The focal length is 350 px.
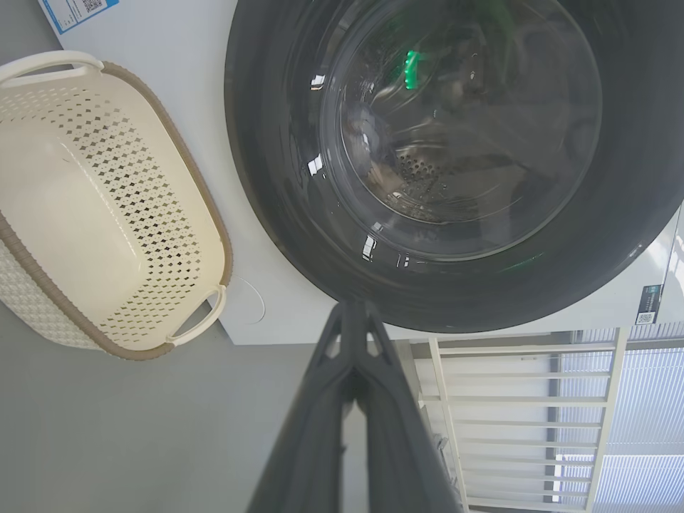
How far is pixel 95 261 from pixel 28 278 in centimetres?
18.9

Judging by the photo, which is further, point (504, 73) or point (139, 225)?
point (139, 225)

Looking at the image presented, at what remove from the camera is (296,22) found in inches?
12.63

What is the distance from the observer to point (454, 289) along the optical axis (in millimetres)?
422

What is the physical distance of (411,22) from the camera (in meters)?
0.343

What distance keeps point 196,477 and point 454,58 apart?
0.686 m

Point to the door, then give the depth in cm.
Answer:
(648, 179), 30.6 cm

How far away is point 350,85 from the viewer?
0.388m

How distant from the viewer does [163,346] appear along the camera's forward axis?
38.5 centimetres

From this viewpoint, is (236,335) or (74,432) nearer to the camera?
(74,432)

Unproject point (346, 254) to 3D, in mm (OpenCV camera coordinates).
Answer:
(7, -3, 432)

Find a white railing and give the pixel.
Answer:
(519, 406)

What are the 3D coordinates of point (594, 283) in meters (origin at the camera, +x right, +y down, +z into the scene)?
(0.280, 0.031, 0.367)

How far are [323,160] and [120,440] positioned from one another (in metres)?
0.433

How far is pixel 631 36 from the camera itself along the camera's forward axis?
26.7 centimetres

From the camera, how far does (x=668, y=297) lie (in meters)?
0.391

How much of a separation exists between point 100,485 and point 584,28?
0.705 metres

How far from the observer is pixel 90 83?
35.1cm
